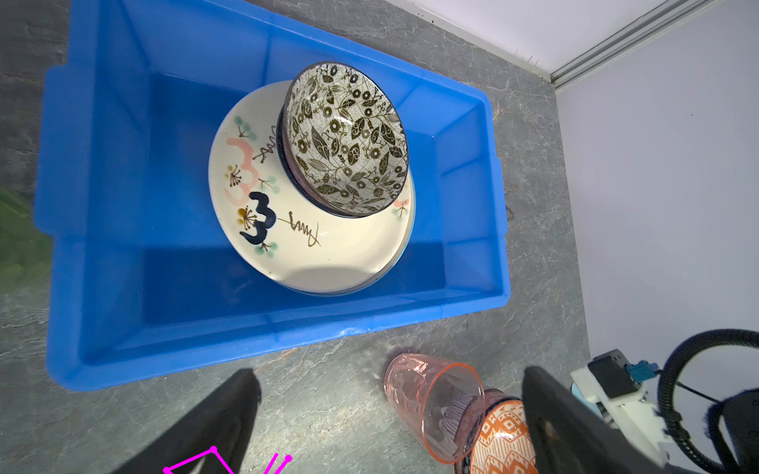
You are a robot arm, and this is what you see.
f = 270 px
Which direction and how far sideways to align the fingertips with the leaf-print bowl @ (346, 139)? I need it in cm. left 3.5 cm
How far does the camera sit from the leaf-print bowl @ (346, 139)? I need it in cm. 26.7 cm
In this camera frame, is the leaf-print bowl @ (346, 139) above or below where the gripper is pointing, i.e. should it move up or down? up
